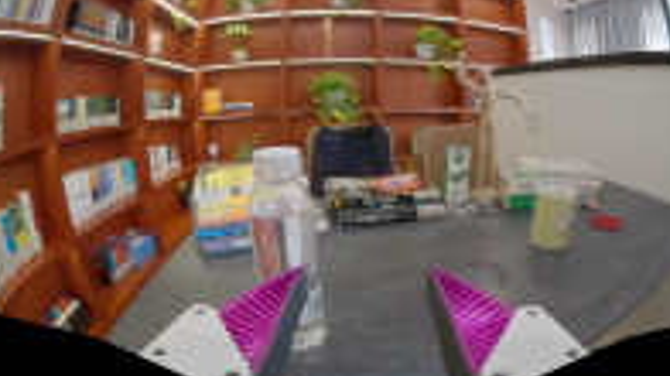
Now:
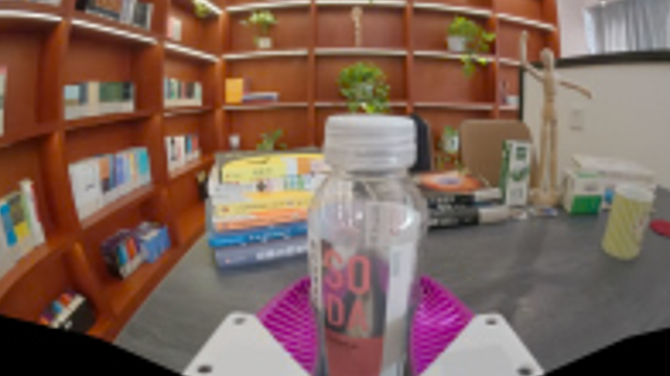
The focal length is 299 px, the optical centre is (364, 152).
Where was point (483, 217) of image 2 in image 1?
[421, 213]
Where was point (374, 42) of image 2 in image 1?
[344, 52]
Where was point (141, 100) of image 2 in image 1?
[125, 113]
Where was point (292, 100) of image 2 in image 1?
[266, 110]
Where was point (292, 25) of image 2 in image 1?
[266, 37]
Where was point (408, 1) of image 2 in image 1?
[377, 11]
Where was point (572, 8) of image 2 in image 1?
[541, 11]
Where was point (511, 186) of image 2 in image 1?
[450, 186]
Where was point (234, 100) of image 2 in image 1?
[211, 111]
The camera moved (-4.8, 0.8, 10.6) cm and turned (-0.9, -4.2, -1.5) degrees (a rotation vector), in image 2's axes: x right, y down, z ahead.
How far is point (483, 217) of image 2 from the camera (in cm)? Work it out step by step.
Same point in image 1: (421, 213)
Lens distortion: too large to triangulate
Depth by eye ≈ 46.7 cm
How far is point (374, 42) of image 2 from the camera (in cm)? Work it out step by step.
Same point in image 1: (344, 52)
Lens distortion: small
With the camera's turn undone = (344, 52) rotated by (0.9, 4.2, 1.5) degrees = (369, 47)
Parallax in x = 369 - 374 = -5 px, too small to triangulate
Depth by eye ≈ 247.3 cm
